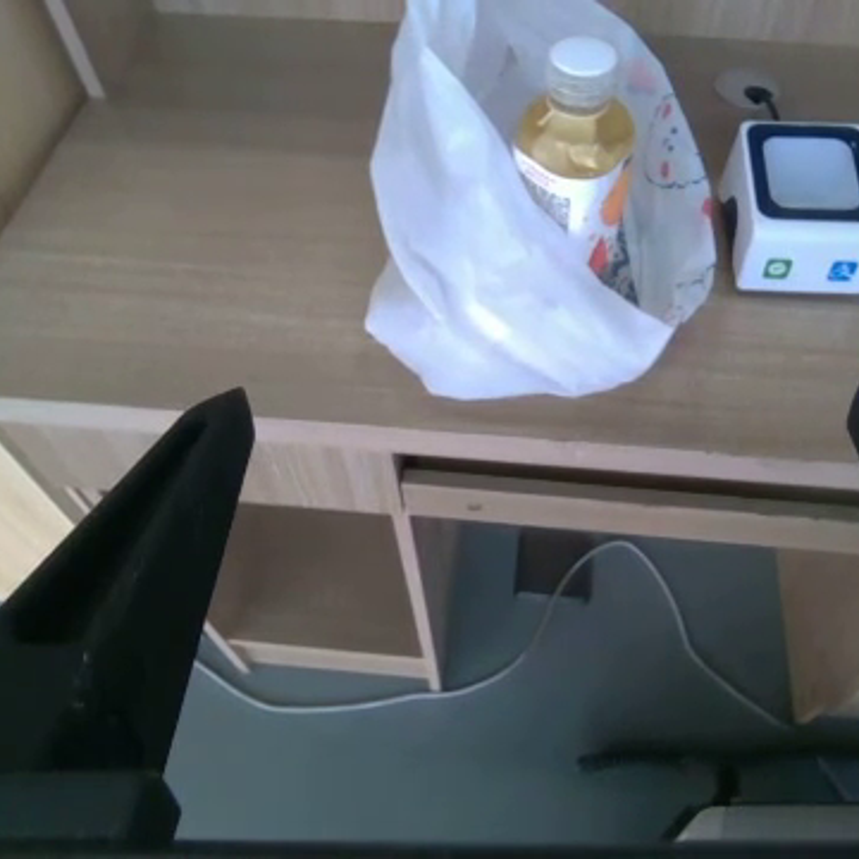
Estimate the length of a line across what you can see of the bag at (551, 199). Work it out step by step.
Actual size ≈ 22.1 cm
Edges: (375, 199), (709, 199)
Size in pixels = 709 − 375 = 334 px
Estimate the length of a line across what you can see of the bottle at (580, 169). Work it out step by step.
Actual size ≈ 6.1 cm
Edges: (519, 170), (628, 169)
Size in pixels = √((628 − 519)² + (170 − 169)²) = 109 px
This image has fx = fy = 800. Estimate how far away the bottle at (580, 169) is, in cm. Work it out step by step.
Distance = focal length × actual size ÷ size in pixels = 800 × 6.1 ÷ 109 = 44.8 cm
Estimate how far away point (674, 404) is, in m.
0.496
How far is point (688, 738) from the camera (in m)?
1.050
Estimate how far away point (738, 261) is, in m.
0.538
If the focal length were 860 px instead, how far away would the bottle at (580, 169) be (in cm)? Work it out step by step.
Distance = focal length × actual size ÷ size in pixels = 860 × 6.1 ÷ 109 = 48.1 cm
